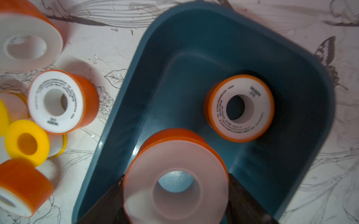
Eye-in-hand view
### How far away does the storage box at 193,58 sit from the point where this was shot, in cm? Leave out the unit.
15.8

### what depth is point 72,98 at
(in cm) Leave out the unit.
15.0

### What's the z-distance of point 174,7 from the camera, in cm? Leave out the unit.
9.7

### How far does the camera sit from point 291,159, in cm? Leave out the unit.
11.1

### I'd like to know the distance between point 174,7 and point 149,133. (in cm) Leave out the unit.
13.3

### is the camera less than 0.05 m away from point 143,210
No.

